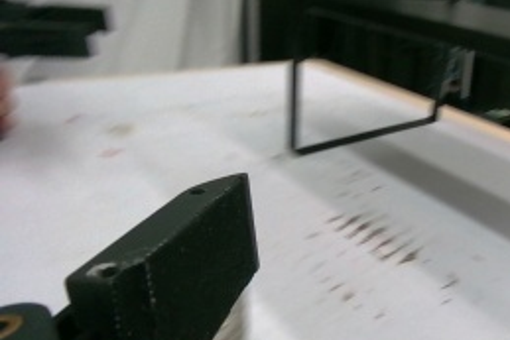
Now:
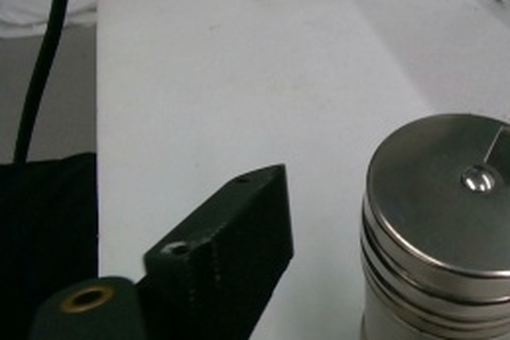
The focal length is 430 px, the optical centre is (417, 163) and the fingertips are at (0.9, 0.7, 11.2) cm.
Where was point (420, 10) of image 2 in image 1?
[208, 171]
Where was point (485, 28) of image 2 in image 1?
[265, 178]
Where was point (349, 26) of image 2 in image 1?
[135, 194]
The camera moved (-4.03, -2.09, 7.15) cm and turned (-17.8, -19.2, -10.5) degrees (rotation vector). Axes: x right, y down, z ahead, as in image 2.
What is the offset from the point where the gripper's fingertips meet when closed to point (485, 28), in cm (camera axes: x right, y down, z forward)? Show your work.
Match in image 1: (265, 178)
Lens distortion: small
With the camera's turn undone = (265, 178) rotated by (17.8, 19.2, 10.5) degrees = (424, 29)
Disparity in x = 424 - 485 = -61 px
Pixels from centre = 424 - 417 = 7 px
Depth = (focal length * move right - pixels from centre * move ahead) / disparity = (430 * (-4.03) - 7 * 7.15) / (-61) = (-1732.9 - 50.05) / (-61) = -1782.95 / (-61) = 29.2 cm
Right of the camera = (x - centre x) * depth / focal length = (485 - 417) * 29.2 / 430 = 4.6 cm
Down from the camera = (y - centre y) * depth / focal length = (28 - 163) * 29.2 / 430 = -9.2 cm
Offset = (right, down, depth) - fingertips = (4.6, -9.2, 29.2) - (0.9, 0.7, 11.2) = (3.7, -9.9, 18.0) cm
Between the fingers? no
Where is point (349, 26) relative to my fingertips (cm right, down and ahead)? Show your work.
Match in image 1: (135, 194)
Lens distortion: small
With the camera's turn undone = (135, 194) rotated by (17.8, 19.2, 10.5) degrees = (313, 28)
Disparity in x = 313 - 349 = -36 px
Pixels from centre = 313 - 417 = -104 px
Depth = (focal length * move right - pixels from centre * move ahead) / disparity = (430 * (-4.03) - (-104) * 7.15) / (-36) = (-1732.9 - (-743.6)) / (-36) = -989.3 / (-36) = 27.5 cm
Right of the camera = (x - centre x) * depth / focal length = (349 - 417) * 27.5 / 430 = -4.3 cm
Down from the camera = (y - centre y) * depth / focal length = (26 - 163) * 27.5 / 430 = -8.8 cm
Offset = (right, down, depth) - fingertips = (-4.3, -8.8, 27.5) - (0.9, 0.7, 11.2) = (-5.2, -9.5, 16.3) cm
Between the fingers? no
